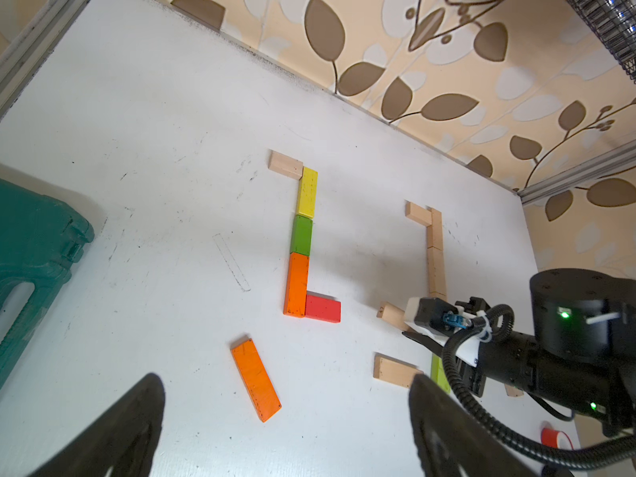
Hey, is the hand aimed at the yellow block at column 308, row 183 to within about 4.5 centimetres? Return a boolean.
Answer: false
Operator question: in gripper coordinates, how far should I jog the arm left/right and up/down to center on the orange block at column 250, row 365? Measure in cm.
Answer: It's 5 centimetres left and 20 centimetres down.
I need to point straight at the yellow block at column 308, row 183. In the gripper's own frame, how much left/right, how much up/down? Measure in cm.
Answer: Move 4 centimetres right and 4 centimetres down.
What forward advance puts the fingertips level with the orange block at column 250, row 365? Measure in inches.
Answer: 7 inches forward.
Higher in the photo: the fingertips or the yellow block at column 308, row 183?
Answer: In the photo, the yellow block at column 308, row 183 appears higher than the fingertips.
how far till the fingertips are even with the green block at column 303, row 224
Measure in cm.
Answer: Estimated 34 centimetres.
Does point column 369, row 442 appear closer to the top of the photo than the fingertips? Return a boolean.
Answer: False.
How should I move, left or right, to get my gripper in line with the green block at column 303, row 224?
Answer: Right, no doubt.
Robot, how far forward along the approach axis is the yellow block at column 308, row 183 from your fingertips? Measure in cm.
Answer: Still 39 centimetres.
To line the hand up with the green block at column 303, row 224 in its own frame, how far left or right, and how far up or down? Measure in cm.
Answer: Move 3 centimetres right and 9 centimetres down.
